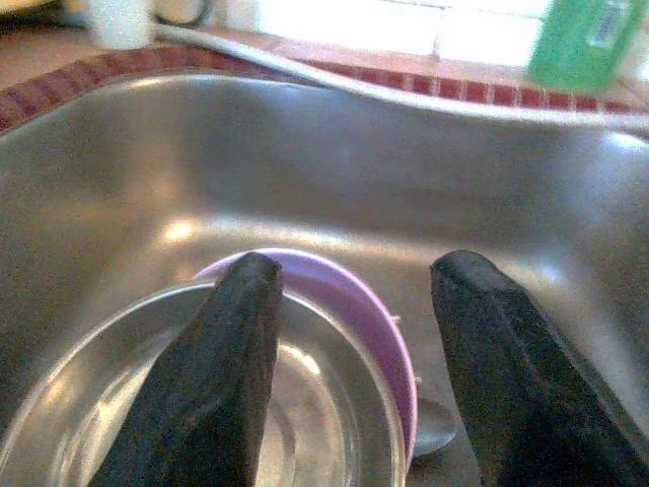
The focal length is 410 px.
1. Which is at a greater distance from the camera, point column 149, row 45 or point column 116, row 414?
Point column 149, row 45.
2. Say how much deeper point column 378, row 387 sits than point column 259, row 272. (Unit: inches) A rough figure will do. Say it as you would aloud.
Four inches.
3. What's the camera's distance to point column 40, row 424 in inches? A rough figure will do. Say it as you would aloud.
Seven inches.
